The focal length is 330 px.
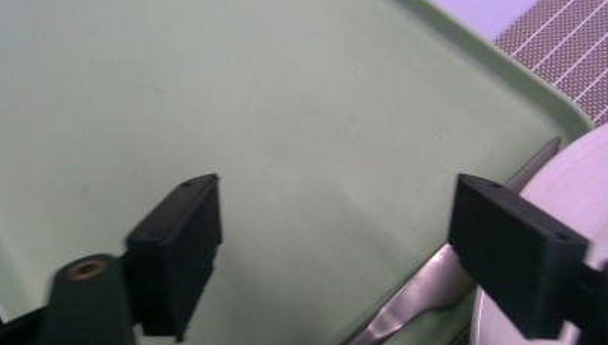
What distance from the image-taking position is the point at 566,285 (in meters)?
0.065

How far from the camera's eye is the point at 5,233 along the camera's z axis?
0.179m

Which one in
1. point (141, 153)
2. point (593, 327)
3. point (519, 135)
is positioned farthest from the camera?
point (141, 153)

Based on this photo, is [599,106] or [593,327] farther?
[599,106]

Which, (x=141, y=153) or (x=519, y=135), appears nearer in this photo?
(x=519, y=135)

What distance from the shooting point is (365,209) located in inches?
6.42

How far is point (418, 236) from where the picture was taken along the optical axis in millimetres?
157

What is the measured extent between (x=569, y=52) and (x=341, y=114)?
0.409ft

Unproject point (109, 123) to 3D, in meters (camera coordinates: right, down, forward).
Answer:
(-0.114, -0.029, 0.192)

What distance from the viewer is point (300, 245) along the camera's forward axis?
0.161 metres

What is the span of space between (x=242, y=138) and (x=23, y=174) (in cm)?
13.0

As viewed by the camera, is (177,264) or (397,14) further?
(397,14)

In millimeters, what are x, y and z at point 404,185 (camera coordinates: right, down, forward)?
(50, 6, 164)

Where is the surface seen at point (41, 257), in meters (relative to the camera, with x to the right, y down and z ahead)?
(-0.140, 0.046, 0.174)

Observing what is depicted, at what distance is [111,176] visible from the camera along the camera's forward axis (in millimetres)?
182

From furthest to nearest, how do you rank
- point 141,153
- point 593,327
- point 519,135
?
point 141,153
point 519,135
point 593,327

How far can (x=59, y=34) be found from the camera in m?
0.219

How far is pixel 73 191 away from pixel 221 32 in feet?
0.411

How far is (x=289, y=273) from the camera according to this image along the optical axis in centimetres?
15.8

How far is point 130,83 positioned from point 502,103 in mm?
209

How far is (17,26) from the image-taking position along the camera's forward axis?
22.6cm

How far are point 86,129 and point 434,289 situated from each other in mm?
207

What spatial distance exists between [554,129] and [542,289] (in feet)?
0.425
